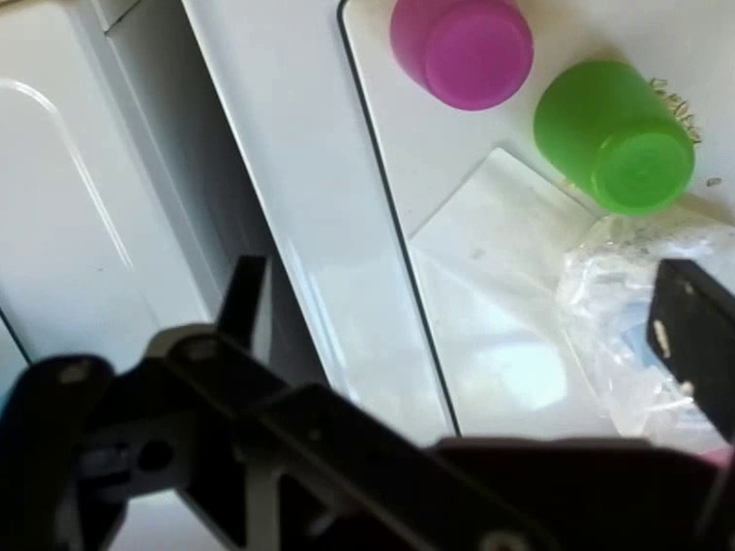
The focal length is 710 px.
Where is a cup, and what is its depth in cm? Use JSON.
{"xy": [613, 140], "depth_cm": 37.5}
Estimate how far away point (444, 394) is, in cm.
56.6
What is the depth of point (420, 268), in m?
0.511
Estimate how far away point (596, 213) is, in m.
0.485
